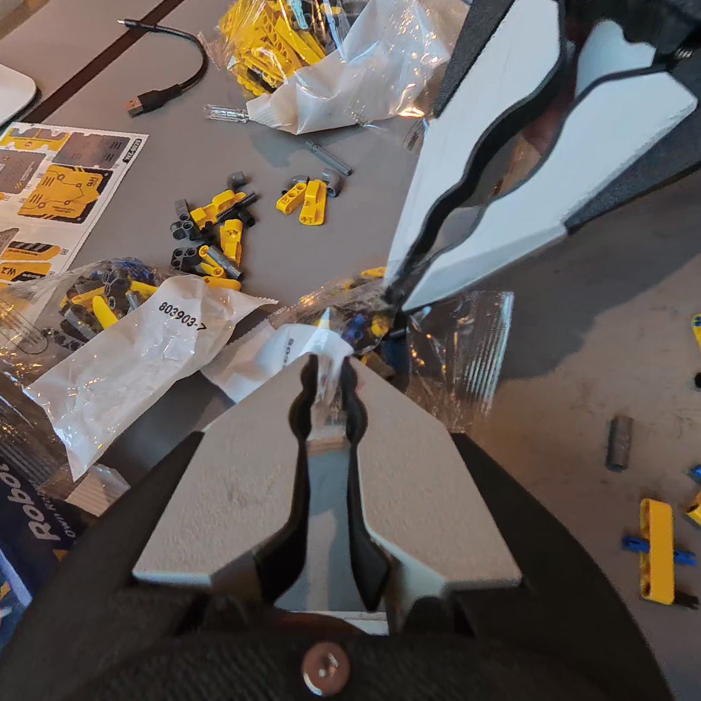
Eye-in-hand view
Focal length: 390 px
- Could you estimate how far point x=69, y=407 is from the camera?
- 0.153 m
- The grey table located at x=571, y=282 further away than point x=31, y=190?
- No
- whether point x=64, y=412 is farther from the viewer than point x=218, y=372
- No
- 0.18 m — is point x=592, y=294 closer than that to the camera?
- No
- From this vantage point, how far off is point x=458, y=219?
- 0.253 m
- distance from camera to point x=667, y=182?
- 0.128 m
